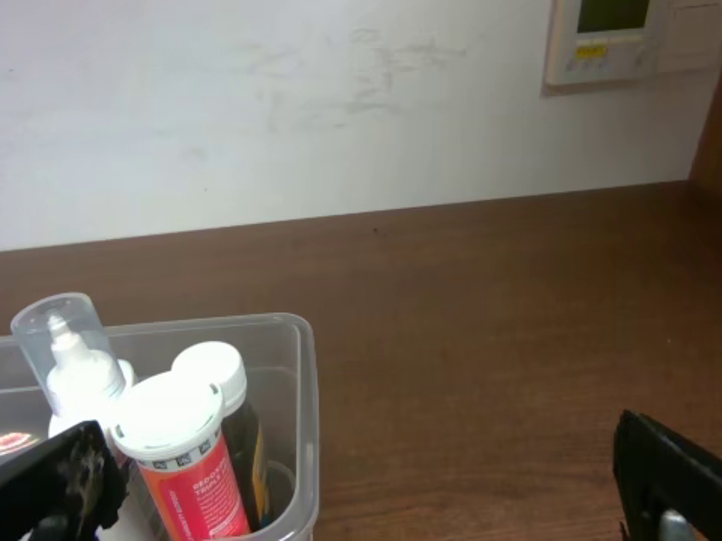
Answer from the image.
camera range to the surface at x=591, y=98 (millimeters): 602
the surface at x=703, y=414 depth (millimeters): 324
closer to viewer the white-capped bottle at x=191, y=480 vs the wall panel at x=612, y=42: white-capped bottle
camera depth of the surface at x=656, y=323 (millimeters): 408
